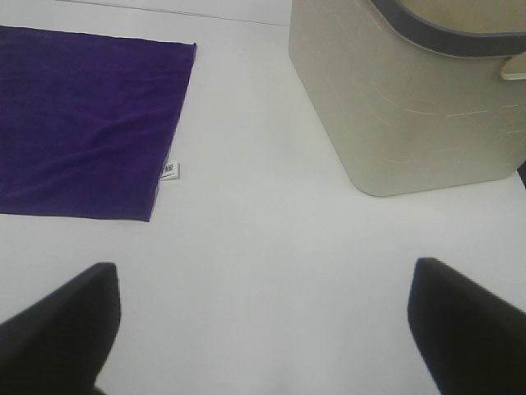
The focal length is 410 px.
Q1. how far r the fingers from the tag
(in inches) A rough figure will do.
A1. 14

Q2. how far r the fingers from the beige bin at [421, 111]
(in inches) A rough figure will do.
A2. 11

